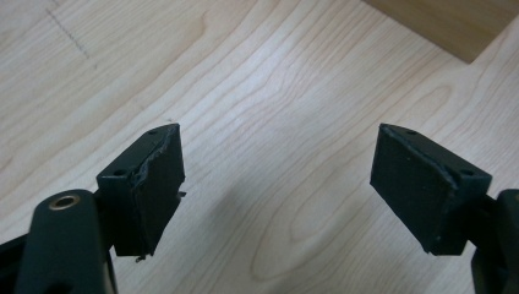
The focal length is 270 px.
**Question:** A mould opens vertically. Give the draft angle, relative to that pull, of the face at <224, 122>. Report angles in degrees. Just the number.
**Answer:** 90

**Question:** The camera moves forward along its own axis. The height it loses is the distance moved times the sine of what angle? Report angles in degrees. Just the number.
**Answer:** 67

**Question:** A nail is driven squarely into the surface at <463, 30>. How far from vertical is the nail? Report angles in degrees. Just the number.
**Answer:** 89

